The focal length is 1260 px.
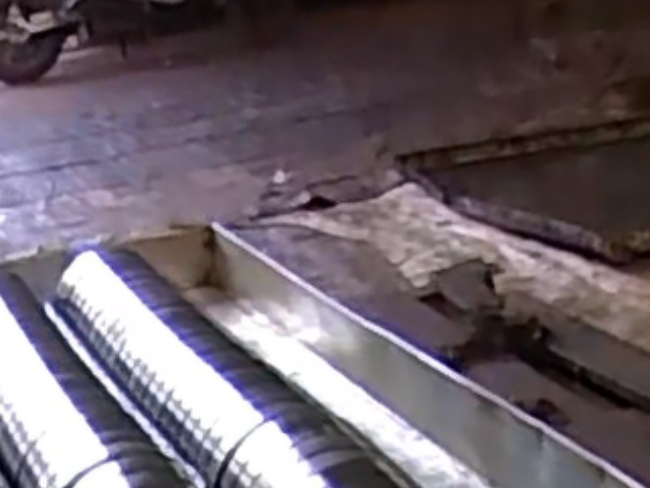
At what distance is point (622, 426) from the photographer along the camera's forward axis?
1.337 metres

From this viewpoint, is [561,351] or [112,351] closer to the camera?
[112,351]

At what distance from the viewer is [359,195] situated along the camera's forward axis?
7.860 feet

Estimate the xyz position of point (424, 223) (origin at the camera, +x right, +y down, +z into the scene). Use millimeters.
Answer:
(165, -33, 2140)

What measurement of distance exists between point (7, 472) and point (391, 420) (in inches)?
16.39

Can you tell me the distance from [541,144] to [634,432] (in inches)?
41.36

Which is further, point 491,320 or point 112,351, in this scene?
point 491,320

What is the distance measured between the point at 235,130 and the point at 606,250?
4.192 ft

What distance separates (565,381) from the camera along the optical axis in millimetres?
1431

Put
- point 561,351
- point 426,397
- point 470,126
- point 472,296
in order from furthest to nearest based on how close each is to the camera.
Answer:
point 470,126
point 472,296
point 561,351
point 426,397

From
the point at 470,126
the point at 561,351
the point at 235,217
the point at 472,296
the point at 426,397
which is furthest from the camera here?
the point at 470,126

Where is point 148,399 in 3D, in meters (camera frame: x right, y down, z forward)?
(-0.173, 0.153, 1.225)

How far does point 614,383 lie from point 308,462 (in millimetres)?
521

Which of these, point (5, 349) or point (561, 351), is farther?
point (561, 351)

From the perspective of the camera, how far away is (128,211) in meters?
2.446

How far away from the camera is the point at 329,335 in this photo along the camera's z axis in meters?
1.466

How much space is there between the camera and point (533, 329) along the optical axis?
150.6 centimetres

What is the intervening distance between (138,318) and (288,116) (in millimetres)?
1492

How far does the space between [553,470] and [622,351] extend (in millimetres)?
380

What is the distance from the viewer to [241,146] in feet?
9.221

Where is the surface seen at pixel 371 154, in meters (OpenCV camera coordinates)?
(0.090, -0.173, 2.505)

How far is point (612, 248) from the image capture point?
6.024 ft

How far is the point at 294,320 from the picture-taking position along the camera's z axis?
5.110 ft
